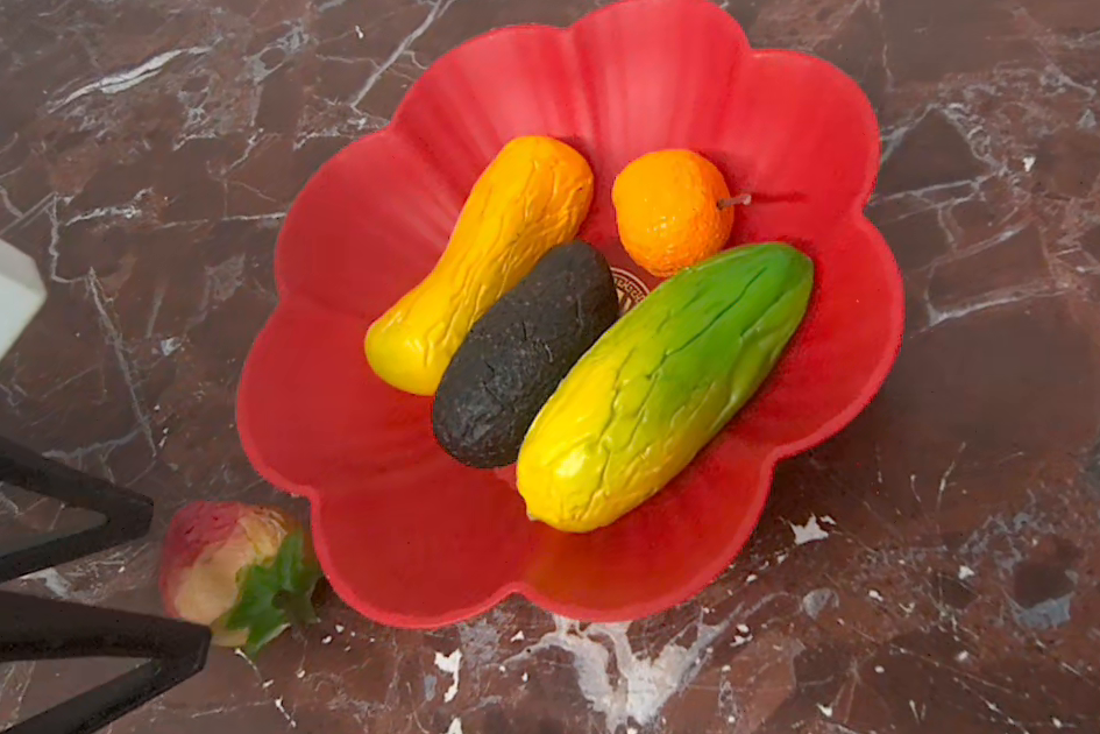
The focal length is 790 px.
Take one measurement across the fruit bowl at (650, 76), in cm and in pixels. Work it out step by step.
True span: about 24.4 cm
Edges: (335, 585), (794, 53)
Span in pixels = sqrt((794 - 335)^2 + (585 - 53)^2) = 703 px
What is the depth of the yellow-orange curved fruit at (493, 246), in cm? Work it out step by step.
True span: about 11.9 cm
Edges: (384, 381), (573, 148)
Span in pixels = sqrt((573 - 384)^2 + (381 - 148)^2) = 300 px
Depth = focal length * true span / span in pixels = 790 * 11.9 / 300 = 31.3 cm
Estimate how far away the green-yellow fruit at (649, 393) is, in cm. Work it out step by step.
True span: about 12.4 cm
Edges: (531, 517), (792, 247)
Span in pixels = sqrt((792 - 531)^2 + (517 - 247)^2) = 376 px
Depth = focal length * true span / span in pixels = 790 * 12.4 / 376 = 26.1 cm
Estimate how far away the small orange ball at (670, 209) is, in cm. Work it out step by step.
True span: about 4.4 cm
Edges: (619, 235), (724, 182)
Span in pixels = sqrt((724 - 619)^2 + (235 - 182)^2) = 118 px
Depth = focal length * true span / span in pixels = 790 * 4.4 / 118 = 29.5 cm
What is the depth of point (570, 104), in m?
0.354
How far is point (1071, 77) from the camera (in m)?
0.327
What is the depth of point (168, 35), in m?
0.521
